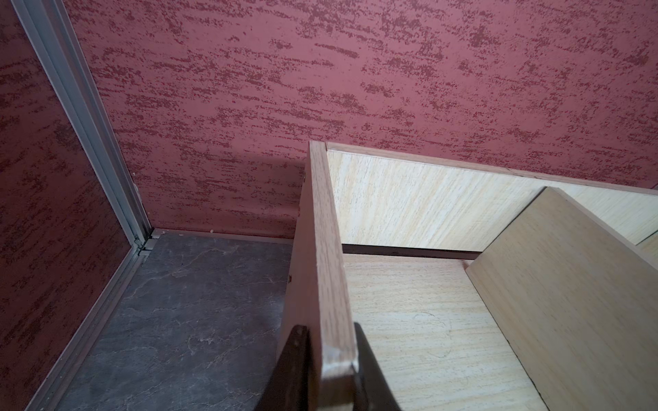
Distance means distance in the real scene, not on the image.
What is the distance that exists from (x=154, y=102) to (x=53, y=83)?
109 millimetres

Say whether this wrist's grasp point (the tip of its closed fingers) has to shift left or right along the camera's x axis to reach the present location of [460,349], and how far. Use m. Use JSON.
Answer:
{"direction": "right", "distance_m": 0.111}

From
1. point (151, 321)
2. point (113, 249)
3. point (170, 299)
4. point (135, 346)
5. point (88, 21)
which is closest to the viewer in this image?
point (88, 21)

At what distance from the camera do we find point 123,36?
1.015 ft

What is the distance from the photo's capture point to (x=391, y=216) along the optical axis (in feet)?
0.62

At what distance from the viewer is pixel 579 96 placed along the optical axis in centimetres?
40.2

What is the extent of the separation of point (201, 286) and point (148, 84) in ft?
1.08

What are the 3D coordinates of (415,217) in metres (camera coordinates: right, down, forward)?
(0.075, 0.010, 0.194)

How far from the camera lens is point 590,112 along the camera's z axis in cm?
42.4

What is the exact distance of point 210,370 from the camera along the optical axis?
34.8 centimetres

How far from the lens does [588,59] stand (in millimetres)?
364

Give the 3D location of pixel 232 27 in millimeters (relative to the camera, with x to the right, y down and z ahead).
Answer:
(-126, -222, 310)

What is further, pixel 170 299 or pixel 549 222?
pixel 170 299

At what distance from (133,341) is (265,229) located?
0.956ft

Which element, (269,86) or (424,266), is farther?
(269,86)

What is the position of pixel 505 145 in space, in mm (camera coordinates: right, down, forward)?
(355, -110, 456)

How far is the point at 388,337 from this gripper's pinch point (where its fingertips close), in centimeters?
11.5

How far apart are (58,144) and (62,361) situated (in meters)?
0.31

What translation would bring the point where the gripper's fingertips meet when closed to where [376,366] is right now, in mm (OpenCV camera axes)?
(15, -4, -24)

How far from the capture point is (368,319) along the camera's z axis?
19.2 cm

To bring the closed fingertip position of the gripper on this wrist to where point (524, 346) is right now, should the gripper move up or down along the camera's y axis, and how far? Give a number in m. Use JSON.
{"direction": "down", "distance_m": 0.061}

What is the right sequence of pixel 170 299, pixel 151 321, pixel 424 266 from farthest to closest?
1. pixel 170 299
2. pixel 151 321
3. pixel 424 266

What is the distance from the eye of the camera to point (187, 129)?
1.293ft

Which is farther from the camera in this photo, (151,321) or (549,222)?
(151,321)

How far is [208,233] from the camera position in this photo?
0.52 m

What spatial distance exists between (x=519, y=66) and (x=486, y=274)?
332 millimetres

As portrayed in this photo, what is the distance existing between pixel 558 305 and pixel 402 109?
0.32 meters
